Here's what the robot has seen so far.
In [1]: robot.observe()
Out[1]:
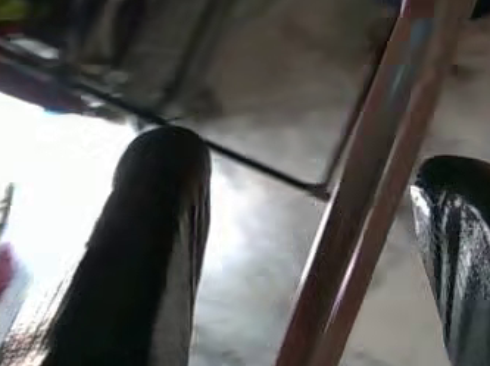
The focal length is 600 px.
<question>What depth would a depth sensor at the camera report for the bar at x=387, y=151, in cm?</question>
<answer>10.1 cm</answer>
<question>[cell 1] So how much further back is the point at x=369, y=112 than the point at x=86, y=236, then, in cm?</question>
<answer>3.6 cm</answer>
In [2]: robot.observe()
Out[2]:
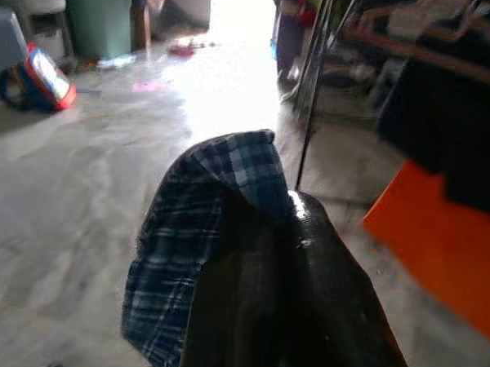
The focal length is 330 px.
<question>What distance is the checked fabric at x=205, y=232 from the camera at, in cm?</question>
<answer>10.4 cm</answer>
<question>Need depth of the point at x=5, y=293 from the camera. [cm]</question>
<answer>84.8 cm</answer>
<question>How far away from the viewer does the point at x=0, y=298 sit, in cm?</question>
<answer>83.8 cm</answer>
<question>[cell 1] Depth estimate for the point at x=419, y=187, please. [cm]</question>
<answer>9.4 cm</answer>
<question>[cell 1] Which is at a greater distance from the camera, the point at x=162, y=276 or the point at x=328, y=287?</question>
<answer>The point at x=328, y=287</answer>
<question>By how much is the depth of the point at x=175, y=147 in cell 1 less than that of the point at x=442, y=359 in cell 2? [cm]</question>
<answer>74.0 cm</answer>
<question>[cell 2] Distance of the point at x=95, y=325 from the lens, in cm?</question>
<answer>81.6 cm</answer>
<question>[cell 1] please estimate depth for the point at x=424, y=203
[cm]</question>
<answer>9.2 cm</answer>
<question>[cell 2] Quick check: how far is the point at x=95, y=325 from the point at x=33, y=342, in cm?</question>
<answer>13.6 cm</answer>
